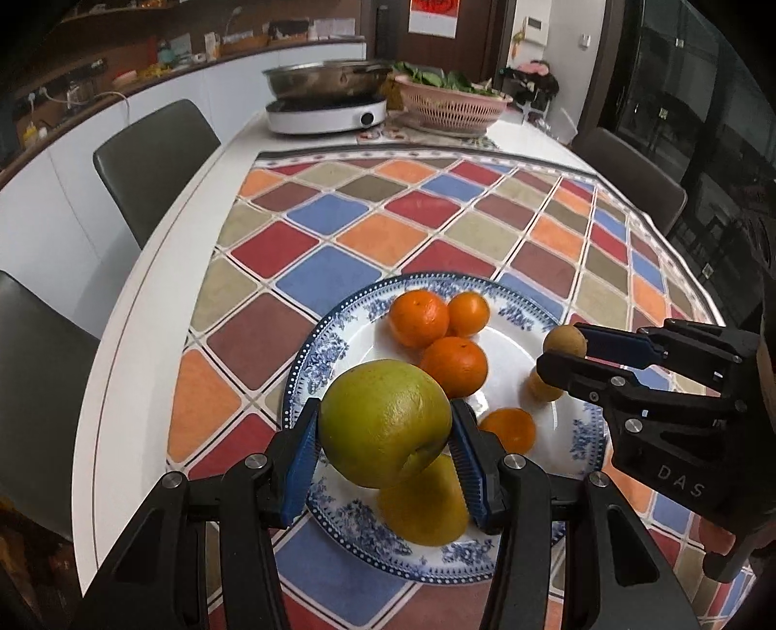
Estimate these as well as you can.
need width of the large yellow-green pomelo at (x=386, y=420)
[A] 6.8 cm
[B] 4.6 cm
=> B
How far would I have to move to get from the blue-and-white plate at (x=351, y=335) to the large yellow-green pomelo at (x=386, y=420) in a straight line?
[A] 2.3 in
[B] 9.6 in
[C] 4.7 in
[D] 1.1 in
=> C
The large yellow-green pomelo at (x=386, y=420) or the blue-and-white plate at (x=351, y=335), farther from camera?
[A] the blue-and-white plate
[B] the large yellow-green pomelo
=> A
